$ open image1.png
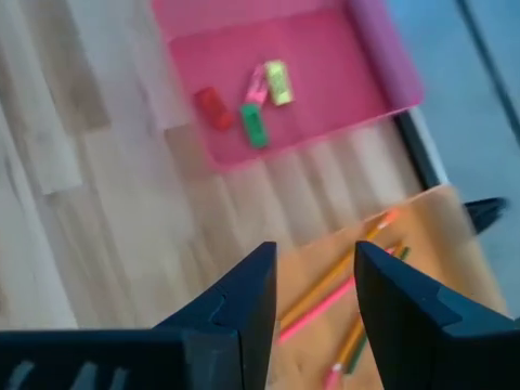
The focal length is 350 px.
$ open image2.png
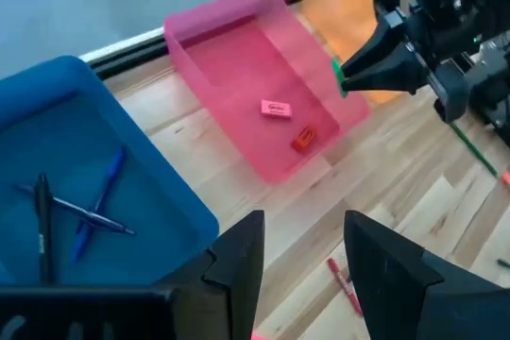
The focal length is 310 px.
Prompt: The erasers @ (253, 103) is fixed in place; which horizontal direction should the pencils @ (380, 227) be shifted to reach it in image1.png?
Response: left

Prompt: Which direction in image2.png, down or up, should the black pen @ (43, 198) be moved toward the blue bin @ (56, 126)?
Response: up

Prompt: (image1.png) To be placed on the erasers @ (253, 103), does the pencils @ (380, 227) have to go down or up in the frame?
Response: up

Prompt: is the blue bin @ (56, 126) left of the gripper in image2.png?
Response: yes

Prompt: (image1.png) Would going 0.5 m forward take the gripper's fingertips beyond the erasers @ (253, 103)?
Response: yes

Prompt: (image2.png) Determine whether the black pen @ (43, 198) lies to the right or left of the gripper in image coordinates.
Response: left

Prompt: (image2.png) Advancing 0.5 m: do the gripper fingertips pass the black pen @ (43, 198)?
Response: yes

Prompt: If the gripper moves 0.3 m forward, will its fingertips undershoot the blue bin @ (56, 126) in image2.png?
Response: no

